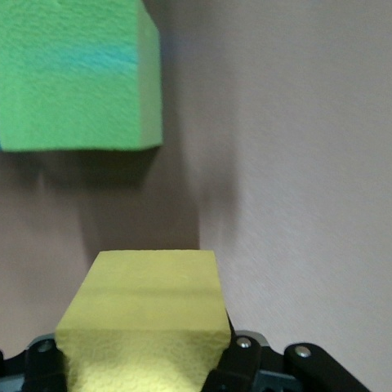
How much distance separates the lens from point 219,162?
0.608ft

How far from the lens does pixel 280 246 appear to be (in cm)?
19.5

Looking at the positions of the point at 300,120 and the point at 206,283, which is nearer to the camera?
the point at 206,283

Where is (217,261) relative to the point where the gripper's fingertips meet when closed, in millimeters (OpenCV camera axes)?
(35, -20, 34)

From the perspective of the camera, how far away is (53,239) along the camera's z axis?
0.194 meters

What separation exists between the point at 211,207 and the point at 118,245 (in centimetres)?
6.2

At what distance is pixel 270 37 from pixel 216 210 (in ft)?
0.328

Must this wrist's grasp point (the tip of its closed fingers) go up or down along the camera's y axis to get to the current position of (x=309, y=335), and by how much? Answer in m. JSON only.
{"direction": "down", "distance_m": 0.029}

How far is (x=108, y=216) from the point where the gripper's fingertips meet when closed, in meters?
0.064

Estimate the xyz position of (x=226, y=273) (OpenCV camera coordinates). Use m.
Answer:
(0.019, 0.049, 0.198)

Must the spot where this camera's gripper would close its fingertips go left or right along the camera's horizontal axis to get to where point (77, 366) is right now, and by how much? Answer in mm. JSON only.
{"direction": "left", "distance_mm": 20}

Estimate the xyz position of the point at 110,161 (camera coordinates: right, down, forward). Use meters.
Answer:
(-0.051, -0.021, 0.185)

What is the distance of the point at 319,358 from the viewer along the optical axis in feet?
0.342

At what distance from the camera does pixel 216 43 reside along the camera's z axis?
17.3 cm

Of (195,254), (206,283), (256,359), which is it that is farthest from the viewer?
(195,254)

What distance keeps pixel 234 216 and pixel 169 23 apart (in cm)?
11.4

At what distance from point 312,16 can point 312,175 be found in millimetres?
85

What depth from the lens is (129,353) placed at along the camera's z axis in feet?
0.348

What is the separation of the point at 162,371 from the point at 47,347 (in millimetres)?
41

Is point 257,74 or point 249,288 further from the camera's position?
point 249,288

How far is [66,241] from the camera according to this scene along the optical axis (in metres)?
0.195

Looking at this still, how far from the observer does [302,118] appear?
0.181 meters

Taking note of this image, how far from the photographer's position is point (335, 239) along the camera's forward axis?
19.4cm

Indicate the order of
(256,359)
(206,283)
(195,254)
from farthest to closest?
(195,254), (206,283), (256,359)

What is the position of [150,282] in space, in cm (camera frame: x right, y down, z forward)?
(-2.0, 3.7, 13.5)

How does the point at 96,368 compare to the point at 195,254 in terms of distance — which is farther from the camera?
the point at 195,254
